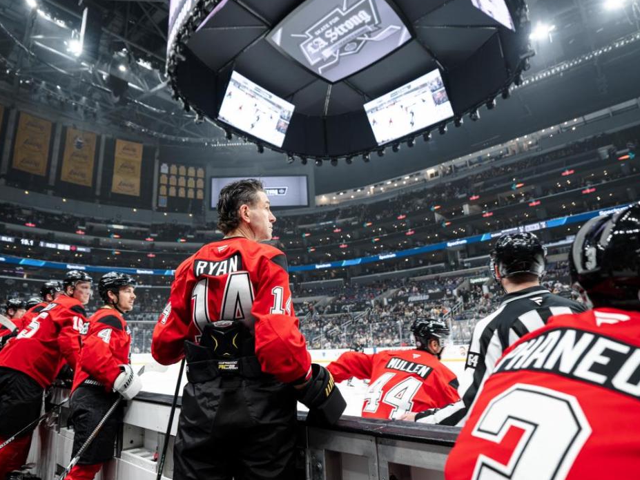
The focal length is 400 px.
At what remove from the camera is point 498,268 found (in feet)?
7.19

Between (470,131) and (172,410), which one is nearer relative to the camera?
(172,410)

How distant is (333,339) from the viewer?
14817 mm

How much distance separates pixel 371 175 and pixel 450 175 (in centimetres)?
677

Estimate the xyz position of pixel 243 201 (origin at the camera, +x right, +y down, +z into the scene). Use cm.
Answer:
(-35, -18, 179)

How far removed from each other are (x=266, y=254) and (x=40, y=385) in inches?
114

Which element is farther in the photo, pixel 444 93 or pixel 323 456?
pixel 444 93

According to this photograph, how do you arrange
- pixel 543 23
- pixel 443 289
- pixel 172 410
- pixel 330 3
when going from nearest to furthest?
pixel 172 410, pixel 330 3, pixel 543 23, pixel 443 289

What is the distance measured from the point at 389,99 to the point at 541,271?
4.31 m

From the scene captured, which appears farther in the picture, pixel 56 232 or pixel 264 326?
pixel 56 232

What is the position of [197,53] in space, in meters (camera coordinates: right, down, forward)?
(-1.63, -2.46, 5.13)

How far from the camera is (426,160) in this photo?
1342 inches

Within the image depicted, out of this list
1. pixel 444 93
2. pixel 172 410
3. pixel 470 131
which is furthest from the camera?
pixel 470 131

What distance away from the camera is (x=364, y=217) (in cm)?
3494

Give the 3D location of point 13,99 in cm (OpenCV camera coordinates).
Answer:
(-2079, -951, 2531)

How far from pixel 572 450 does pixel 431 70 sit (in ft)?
19.0

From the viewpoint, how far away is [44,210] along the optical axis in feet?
95.0

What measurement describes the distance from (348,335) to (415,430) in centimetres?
1372

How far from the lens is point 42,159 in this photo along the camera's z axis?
26.7 meters

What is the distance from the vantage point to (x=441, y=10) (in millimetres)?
4770

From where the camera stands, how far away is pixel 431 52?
5392mm

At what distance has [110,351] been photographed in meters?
2.47

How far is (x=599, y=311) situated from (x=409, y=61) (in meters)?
5.44
